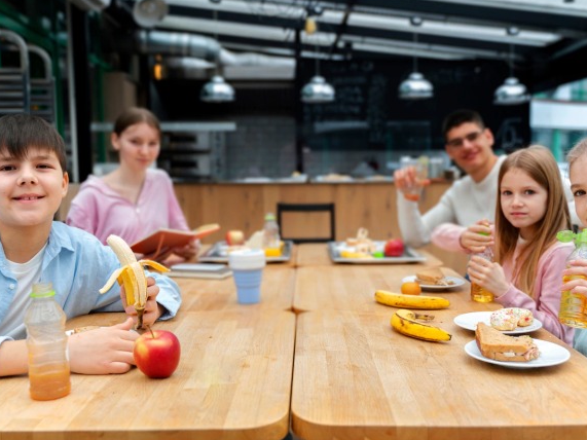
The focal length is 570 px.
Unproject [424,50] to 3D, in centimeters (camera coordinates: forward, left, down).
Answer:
(956, -222, -288)

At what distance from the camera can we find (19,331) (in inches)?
53.9

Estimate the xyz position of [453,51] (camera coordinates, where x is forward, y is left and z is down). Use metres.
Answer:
(9.41, -2.69, -2.82)

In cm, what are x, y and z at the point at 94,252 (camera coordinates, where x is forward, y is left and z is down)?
(149, 52, 8)

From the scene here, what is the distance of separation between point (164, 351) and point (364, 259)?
146cm

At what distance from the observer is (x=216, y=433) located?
89 cm

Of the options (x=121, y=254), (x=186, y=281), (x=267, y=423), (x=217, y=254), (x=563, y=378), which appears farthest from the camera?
(x=217, y=254)

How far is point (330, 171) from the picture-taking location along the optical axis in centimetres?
968

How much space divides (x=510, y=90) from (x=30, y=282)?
7.11 meters

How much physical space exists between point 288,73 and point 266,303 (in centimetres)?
791

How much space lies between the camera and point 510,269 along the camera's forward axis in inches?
73.0

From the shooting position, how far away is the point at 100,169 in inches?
233

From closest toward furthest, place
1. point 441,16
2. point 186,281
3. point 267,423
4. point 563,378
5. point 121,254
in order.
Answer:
point 267,423
point 563,378
point 121,254
point 186,281
point 441,16

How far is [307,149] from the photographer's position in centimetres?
957

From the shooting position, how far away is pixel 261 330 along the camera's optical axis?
144cm

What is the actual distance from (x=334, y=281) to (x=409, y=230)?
917mm

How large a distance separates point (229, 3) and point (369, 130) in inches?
125

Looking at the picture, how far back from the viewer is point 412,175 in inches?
106

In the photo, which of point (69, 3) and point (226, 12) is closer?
point (69, 3)

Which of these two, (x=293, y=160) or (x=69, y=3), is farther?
(x=293, y=160)

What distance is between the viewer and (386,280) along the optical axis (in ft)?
6.73

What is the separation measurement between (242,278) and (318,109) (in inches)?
315

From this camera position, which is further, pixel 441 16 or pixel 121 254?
pixel 441 16
